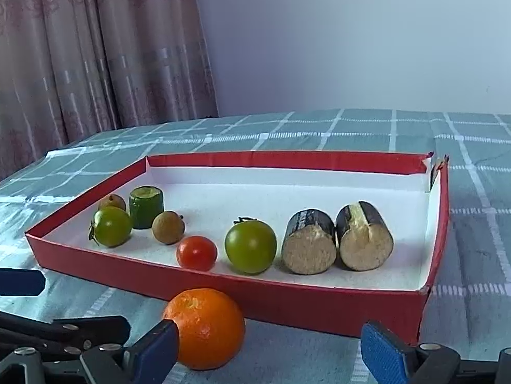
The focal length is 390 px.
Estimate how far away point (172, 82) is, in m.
1.270
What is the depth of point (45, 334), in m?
0.147
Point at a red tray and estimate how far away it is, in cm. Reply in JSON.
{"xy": [327, 310], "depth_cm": 18.6}
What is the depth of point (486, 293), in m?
0.201
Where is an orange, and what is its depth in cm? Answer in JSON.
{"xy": [209, 329], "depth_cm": 17.9}
